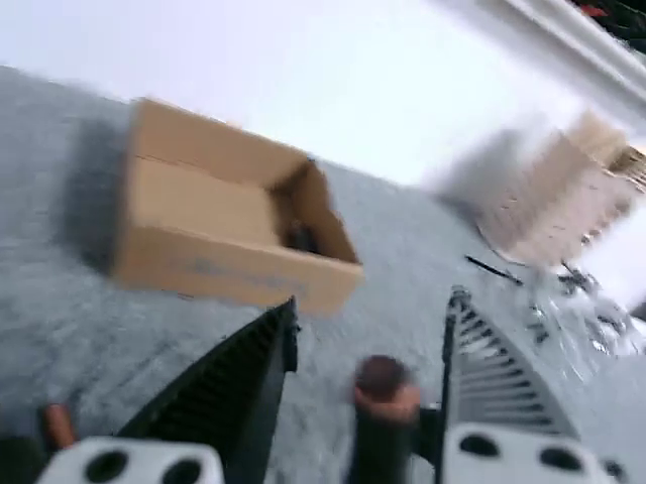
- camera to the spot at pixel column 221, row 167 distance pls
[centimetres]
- About 39.4 centimetres.
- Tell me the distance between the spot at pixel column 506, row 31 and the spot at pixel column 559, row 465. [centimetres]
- Roughly 56.8 centimetres.
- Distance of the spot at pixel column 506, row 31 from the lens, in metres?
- 0.532 metres from the camera.
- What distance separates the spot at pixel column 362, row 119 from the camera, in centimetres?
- It's about 53.1 centimetres away.
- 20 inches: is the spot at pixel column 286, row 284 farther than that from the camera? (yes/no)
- No.
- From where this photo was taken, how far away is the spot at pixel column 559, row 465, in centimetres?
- About 7.0 centimetres.
